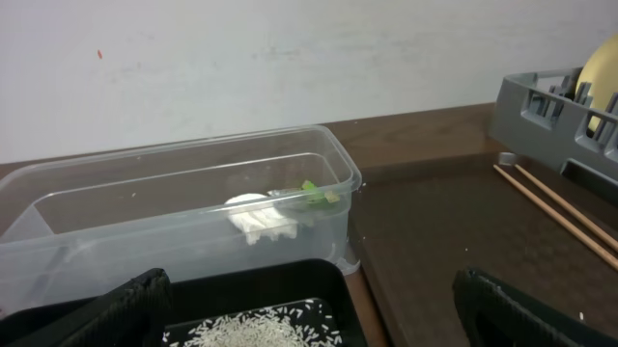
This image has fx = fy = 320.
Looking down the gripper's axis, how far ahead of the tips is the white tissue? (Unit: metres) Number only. 0.145
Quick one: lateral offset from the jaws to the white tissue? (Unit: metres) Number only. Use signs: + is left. 0.038
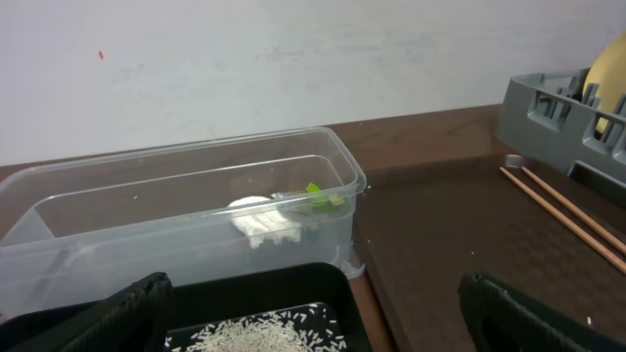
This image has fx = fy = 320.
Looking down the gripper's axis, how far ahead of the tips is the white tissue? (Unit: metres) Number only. 0.144
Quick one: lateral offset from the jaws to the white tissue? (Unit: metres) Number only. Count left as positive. 0.038
